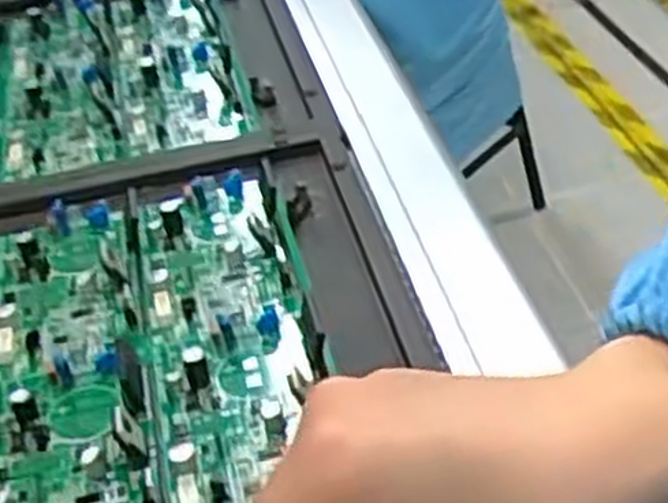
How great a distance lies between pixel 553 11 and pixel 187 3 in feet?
5.515

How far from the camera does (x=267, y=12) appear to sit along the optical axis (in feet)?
2.293

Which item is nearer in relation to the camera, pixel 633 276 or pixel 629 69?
pixel 633 276

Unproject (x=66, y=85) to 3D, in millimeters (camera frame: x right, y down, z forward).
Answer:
(-169, -105, 669)

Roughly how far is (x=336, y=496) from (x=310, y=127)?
0.335 m

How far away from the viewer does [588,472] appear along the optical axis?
0.948ft

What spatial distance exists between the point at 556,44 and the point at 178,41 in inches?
64.45

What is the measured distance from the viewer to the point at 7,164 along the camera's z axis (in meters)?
0.598

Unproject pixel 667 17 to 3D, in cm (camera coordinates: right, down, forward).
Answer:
(75.4, -52.9, 232.9)

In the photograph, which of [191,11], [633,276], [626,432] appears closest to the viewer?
[626,432]

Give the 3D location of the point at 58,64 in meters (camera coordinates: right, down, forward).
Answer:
(-0.178, -0.120, 0.683)

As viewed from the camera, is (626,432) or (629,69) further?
(629,69)

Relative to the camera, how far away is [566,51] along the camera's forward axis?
216.4cm

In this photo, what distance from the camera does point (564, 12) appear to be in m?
2.273

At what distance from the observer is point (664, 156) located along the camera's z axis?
1.840 m

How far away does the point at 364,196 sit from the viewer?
0.538 m

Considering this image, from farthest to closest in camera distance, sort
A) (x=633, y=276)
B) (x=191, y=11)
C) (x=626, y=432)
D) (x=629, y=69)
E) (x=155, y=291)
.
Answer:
(x=629, y=69) > (x=191, y=11) > (x=155, y=291) > (x=633, y=276) > (x=626, y=432)

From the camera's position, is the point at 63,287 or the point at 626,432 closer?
the point at 626,432

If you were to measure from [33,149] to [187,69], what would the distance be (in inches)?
4.46

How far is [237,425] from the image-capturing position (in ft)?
1.403

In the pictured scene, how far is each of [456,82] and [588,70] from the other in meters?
0.736

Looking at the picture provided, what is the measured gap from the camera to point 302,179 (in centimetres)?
55.3
